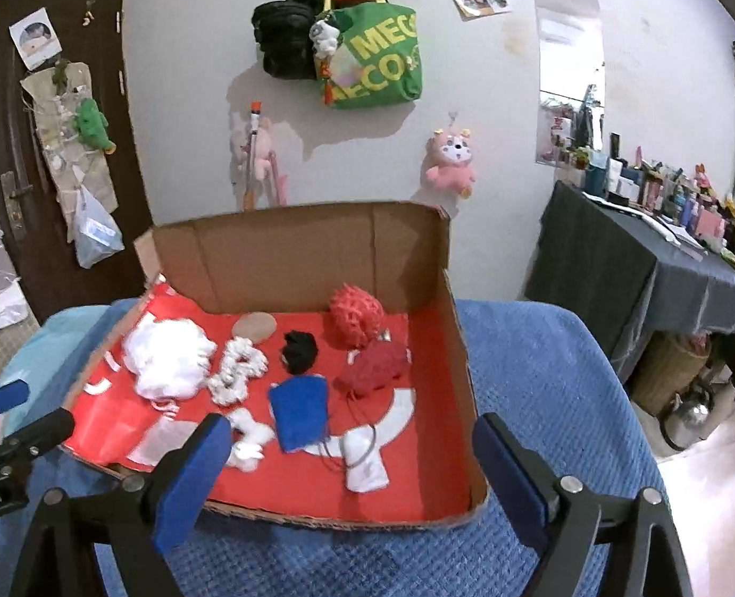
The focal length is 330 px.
Prompt: Which is closest to the camera between the point at (272, 575) and the point at (287, 452)? Answer in a sentence.
Response: Between the point at (272, 575) and the point at (287, 452), the one more in the foreground is the point at (272, 575).

Prompt: How far does the point at (89, 245) lie from the point of view of this shot? No need to be exact. Answer in a sentence.
Response: In camera coordinates, the point at (89, 245) has a depth of 874 mm.

Prompt: Can you measure the point at (287, 452) to the point at (98, 282)? No need to be exact. Answer in a sentence.
Response: The distance separating the point at (287, 452) and the point at (98, 282) is roughly 1357 mm.

Prompt: Quick one: depth of the point at (98, 282)? No need to be exact. Tell me briefly.
Response: The point at (98, 282) sits 1038 mm from the camera.

Prompt: How far away from the viewer does the point at (358, 348) sit? No need to be exact. Answer in a sentence.
Response: The camera's distance to the point at (358, 348) comes out to 346 mm.

